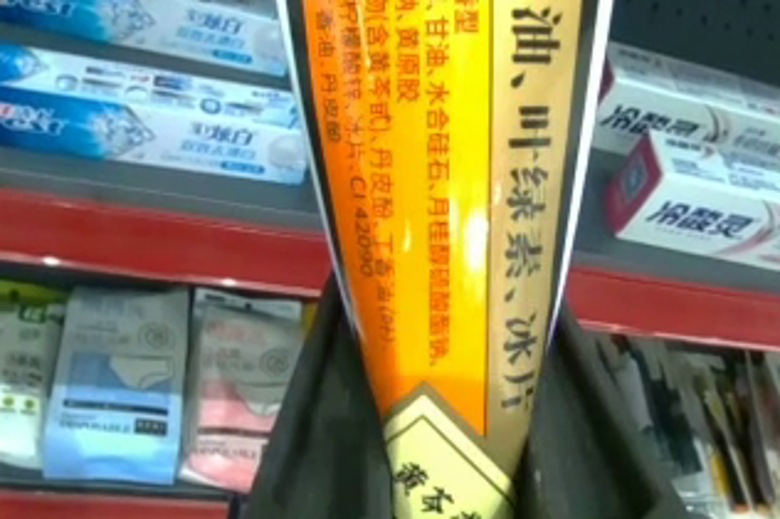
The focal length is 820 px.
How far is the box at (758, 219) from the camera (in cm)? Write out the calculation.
Real span ≈ 6.6 cm
Edges: (750, 262), (770, 161)
Span in pixels = √((770 - 750)² + (262 - 161)²) = 103 px
Depth = focal length × real span / span in pixels = 820 × 6.6 / 103 = 52.5 cm
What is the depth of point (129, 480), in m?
0.746
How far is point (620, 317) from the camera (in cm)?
52.1
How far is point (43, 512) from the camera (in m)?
0.739
